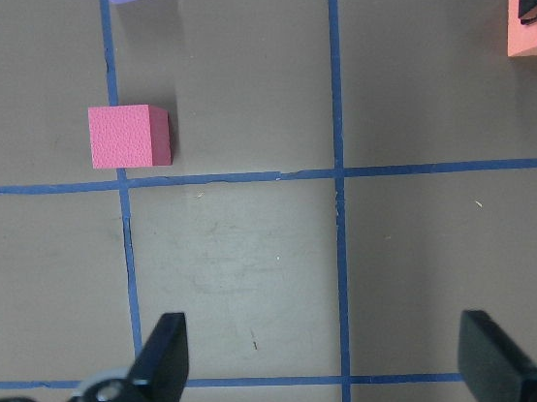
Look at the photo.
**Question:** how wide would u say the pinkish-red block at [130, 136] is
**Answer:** About 3.1 in

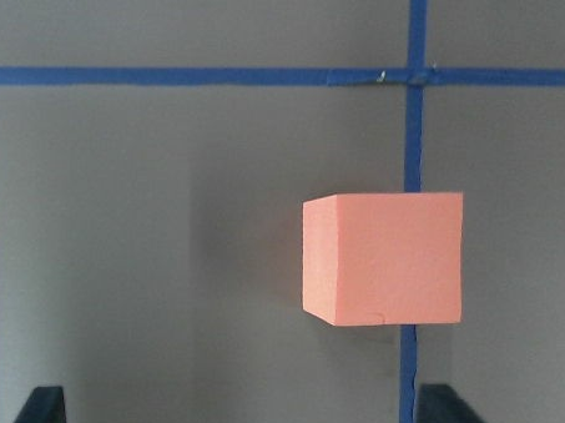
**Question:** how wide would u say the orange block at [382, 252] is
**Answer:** About 3.1 in

